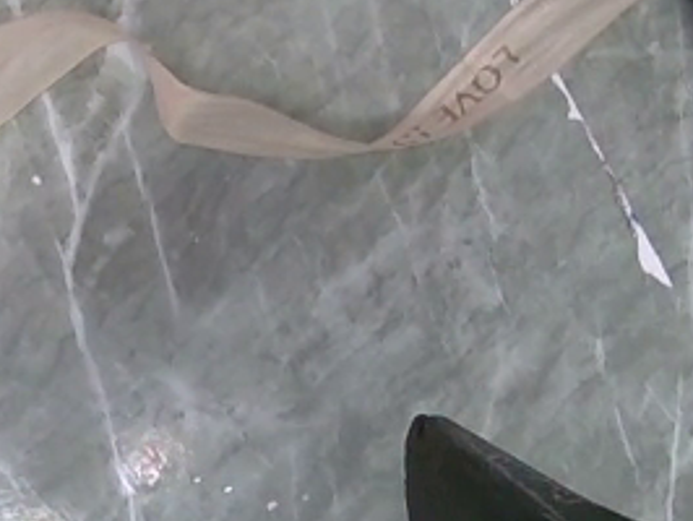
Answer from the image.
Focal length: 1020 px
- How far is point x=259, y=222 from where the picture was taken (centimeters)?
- 31.6 cm
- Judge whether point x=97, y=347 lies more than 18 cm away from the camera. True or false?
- True
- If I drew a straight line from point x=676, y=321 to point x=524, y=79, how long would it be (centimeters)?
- 9.6 cm
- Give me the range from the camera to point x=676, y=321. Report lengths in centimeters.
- 36.2 cm
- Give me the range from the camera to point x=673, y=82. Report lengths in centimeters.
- 35.5 cm
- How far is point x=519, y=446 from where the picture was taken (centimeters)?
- 34.8 cm
